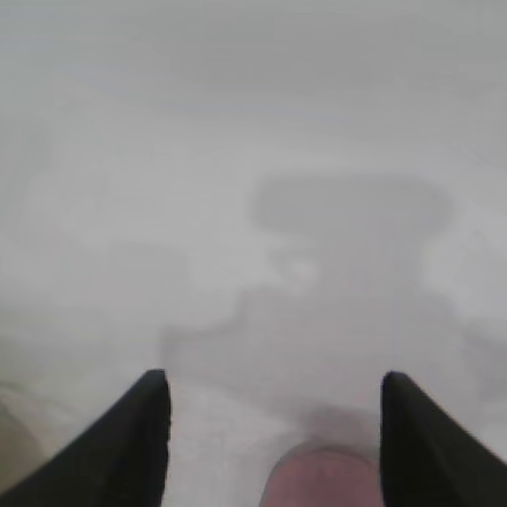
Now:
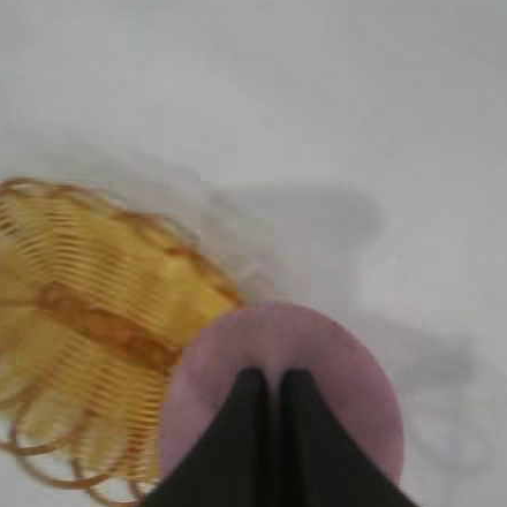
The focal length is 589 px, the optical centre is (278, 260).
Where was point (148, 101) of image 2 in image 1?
out of view
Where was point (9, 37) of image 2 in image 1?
out of view
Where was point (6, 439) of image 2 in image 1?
out of view
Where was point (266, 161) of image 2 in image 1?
[0, 285]
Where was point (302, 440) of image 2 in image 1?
on the gripper
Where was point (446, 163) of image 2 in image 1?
[161, 225]
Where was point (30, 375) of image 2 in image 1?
out of view
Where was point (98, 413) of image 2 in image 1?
out of view
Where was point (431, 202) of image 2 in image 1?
[160, 267]
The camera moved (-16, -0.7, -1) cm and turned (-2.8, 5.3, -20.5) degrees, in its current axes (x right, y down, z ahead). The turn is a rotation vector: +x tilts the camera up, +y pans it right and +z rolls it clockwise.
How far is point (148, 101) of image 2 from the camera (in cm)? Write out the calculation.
In image 1: out of view, so can't triangulate
Estimated depth ≈ 30.9 cm
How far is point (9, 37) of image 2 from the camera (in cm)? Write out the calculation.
In image 1: out of view, so can't triangulate
Estimated depth ≈ 31.3 cm
